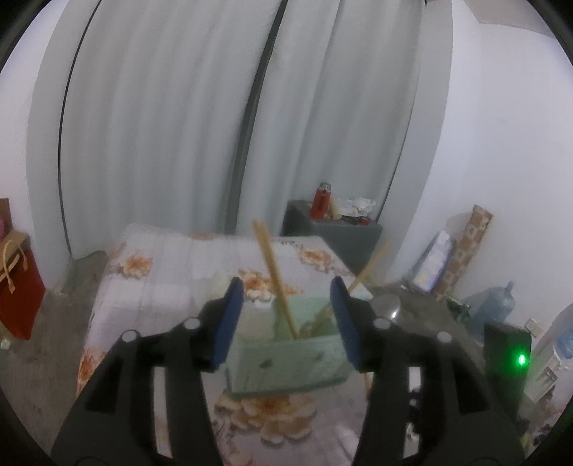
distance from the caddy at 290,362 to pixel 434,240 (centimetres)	173.0
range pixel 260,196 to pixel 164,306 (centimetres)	74.9
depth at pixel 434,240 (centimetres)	147.4
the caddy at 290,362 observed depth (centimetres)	19.9
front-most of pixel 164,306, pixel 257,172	pixel 164,306
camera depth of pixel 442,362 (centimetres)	5.3
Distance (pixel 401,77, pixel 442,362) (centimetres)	169.8
